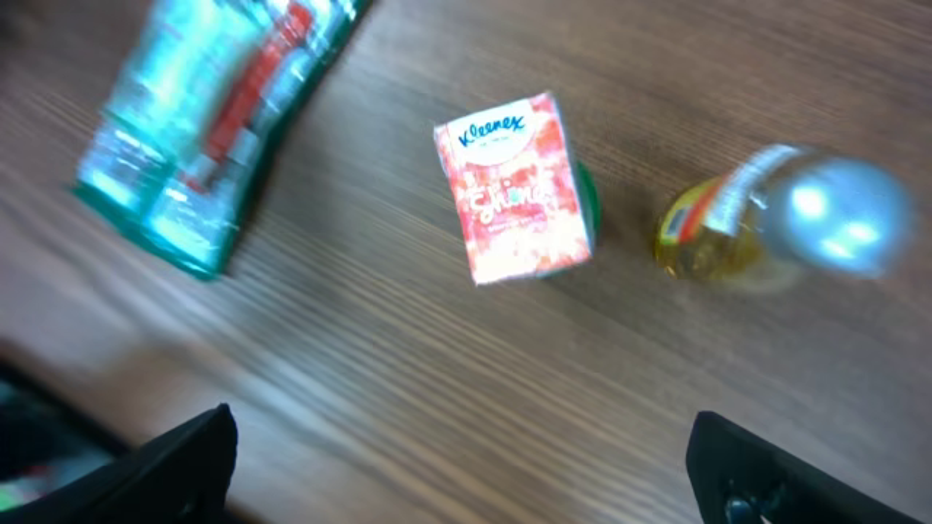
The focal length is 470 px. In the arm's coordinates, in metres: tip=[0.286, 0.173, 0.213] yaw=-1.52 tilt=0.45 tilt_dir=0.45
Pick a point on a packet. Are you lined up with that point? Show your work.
Packet: at (522, 188)
Spot straight below the gripper: (524, 310)
Error right in the image ≈ 0.005 m
Error up in the image ≈ 0.065 m
Image right, in the arm's axes = (cos(yaw), sin(yaw)) = (cos(-1.52), sin(-1.52)) = (0.051, -0.999)
Image up, in the arm's axes = (-sin(yaw), cos(yaw)) = (0.999, 0.051)
Move = error right × image right + error up × image up = 0.005 × (0.051, -0.999) + 0.065 × (0.999, 0.051) = (0.065, -0.002) m
Target = tip + move = (0.286, 0.173) + (0.065, -0.002) = (0.351, 0.171) m
Distance to move = √(0.065² + (-0.002)²) = 0.065 m
Lined up (within 0.02 m)? 0.065 ≥ 0.02, so no
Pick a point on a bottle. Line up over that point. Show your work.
Bottle: at (807, 210)
Spot straight below the gripper: (524, 310)
Error right in the image ≈ 0.089 m
Error up in the image ≈ 0.050 m
Image right, in the arm's axes = (cos(yaw), sin(yaw)) = (cos(-1.52), sin(-1.52)) = (0.051, -0.999)
Image up, in the arm's axes = (-sin(yaw), cos(yaw)) = (0.999, 0.051)
Move = error right × image right + error up × image up = 0.089 × (0.051, -0.999) + 0.050 × (0.999, 0.051) = (0.054, -0.086) m
Target = tip + move = (0.286, 0.173) + (0.054, -0.086) = (0.340, 0.087) m
Distance to move = √(0.054² + (-0.086)²) = 0.102 m
Lined up to begin with (within 0.02 m)? 0.102 ≥ 0.02, so no
